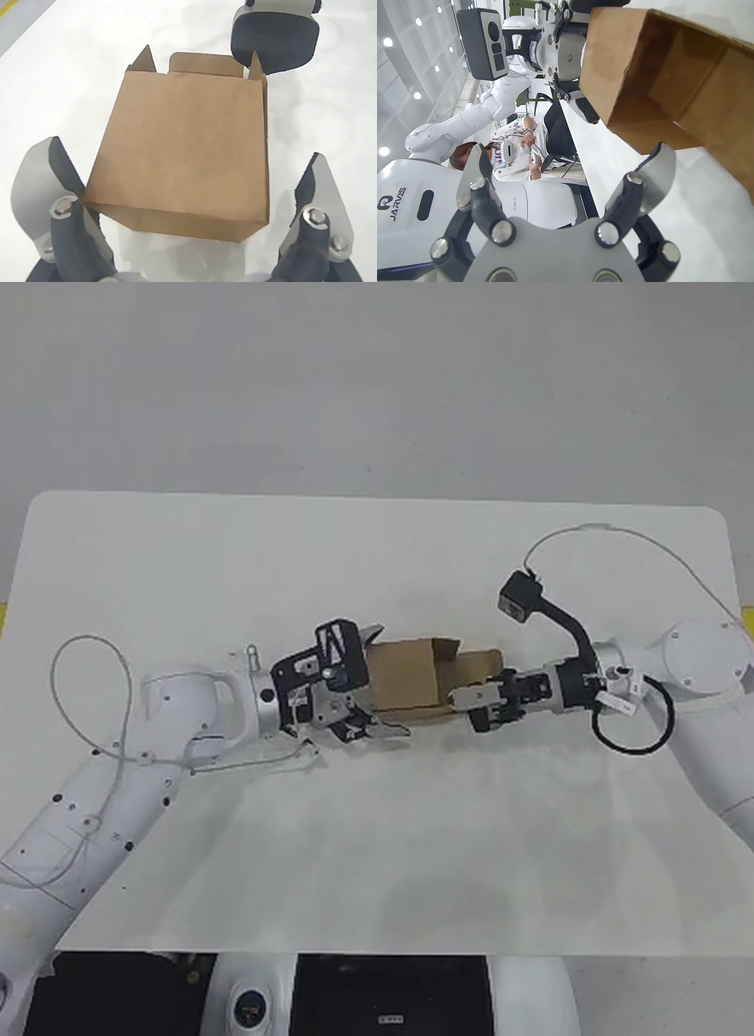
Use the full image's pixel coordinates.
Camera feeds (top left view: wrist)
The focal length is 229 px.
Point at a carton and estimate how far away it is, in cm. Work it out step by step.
Location: (190, 103)
Edges: (104, 132), (267, 150)
Span in the image = √((267 − 104)² + (150 − 132)²) = 164 px
Physical span ≈ 8.1 cm
Distance from the camera = focal length × physical span / span in the image = 229 × 8.1 / 164 = 11.3 cm
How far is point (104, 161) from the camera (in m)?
0.105
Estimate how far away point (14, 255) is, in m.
0.162
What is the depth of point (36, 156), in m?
0.086
